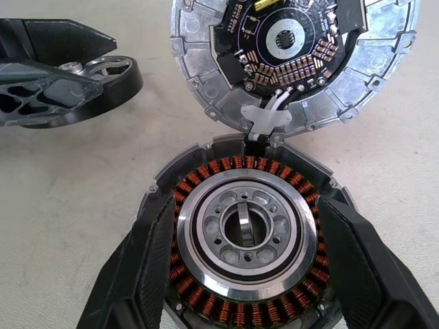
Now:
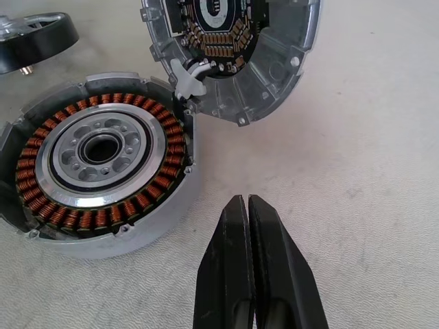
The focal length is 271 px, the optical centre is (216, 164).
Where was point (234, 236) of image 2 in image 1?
on the gripper
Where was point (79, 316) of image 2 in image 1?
out of view
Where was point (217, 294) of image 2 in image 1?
on the gripper
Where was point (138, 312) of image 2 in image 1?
out of view
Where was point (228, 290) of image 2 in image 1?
on the gripper
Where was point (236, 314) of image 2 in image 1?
on the gripper
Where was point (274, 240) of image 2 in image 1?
on the gripper
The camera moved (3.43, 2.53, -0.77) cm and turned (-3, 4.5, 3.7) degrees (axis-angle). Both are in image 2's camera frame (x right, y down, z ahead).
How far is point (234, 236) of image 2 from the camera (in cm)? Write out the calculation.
Same point in image 1: it moves with the camera, so can't triangulate
Estimated depth ≈ 7.0 cm
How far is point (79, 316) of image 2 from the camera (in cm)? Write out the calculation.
Same point in image 1: out of view, so can't triangulate
Estimated depth ≈ 8.8 cm
